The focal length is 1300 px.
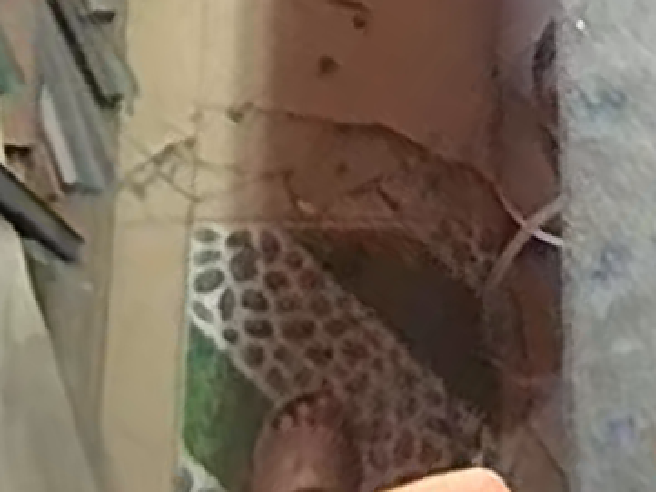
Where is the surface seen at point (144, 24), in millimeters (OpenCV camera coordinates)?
(-239, -295, 1766)

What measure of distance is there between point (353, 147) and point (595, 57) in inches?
36.44

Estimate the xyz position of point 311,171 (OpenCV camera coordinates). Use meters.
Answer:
(-0.018, -0.095, 1.674)

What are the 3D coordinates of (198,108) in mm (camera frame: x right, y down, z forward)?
(-167, -183, 1753)

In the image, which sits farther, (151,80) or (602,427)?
(151,80)

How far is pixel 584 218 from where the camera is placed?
0.726 meters

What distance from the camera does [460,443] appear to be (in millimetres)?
1534

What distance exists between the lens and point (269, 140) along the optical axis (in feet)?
5.537

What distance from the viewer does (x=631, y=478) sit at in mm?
687

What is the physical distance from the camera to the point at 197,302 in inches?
65.64

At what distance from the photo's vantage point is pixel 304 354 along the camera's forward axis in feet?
5.347

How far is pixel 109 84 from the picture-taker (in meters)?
1.598

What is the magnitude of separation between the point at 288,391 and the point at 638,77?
943 millimetres

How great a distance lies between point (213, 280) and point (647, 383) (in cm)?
102.4

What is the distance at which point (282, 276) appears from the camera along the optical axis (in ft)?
5.467

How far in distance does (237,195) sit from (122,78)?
204mm

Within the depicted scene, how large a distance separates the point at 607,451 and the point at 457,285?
91.1 cm

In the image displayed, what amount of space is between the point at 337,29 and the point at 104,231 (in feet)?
1.418

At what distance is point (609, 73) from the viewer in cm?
75.0
